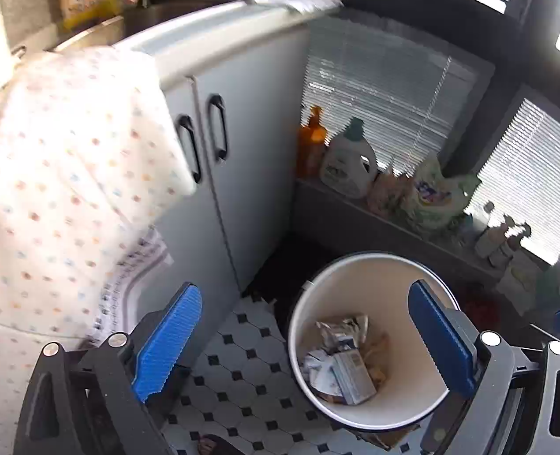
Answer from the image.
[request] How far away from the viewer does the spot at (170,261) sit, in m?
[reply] Around 0.410 meters.
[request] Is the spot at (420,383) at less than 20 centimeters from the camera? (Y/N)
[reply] N
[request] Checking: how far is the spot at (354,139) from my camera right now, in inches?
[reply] Its depth is about 26.8 inches.
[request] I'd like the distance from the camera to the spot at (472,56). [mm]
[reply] Approximately 405 millimeters.
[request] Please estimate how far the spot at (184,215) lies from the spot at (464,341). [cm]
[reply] About 42.7 centimeters apart.
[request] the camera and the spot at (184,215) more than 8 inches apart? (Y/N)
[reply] Y
